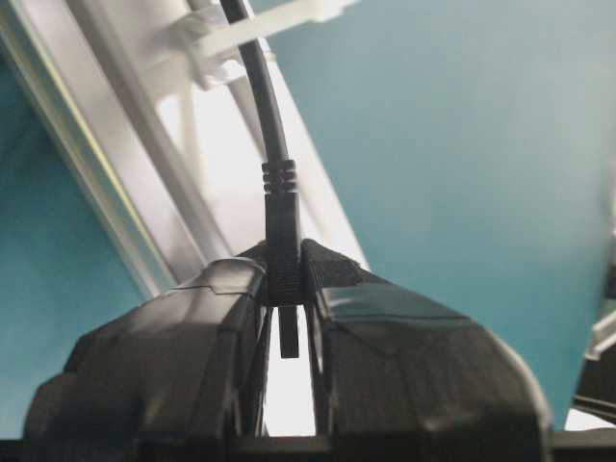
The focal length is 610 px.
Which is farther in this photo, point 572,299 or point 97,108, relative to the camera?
point 572,299

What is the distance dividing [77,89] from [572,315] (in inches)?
10.57

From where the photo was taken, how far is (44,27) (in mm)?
140

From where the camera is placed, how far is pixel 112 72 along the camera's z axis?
0.15 meters

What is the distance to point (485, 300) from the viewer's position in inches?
10.77

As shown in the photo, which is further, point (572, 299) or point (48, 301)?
point (572, 299)

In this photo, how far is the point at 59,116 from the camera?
0.501 feet

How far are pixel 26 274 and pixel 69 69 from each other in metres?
0.06

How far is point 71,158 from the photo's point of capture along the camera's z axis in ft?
0.54

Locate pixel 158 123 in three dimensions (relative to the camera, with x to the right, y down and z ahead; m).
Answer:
(-0.035, -0.026, 0.157)

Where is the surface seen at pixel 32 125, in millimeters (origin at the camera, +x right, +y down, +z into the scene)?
(-71, -27, 164)

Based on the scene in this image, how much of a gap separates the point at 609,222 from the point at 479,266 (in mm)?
116

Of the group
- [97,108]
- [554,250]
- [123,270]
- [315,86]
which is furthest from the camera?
[554,250]

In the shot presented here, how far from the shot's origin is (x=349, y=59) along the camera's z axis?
229 mm

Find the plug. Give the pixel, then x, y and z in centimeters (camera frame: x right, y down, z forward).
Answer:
[282, 231], at (-0.3, 0.1, 15.5)

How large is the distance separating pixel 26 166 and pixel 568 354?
27.0cm

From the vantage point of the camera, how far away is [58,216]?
16.7 cm

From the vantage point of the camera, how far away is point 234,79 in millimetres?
163
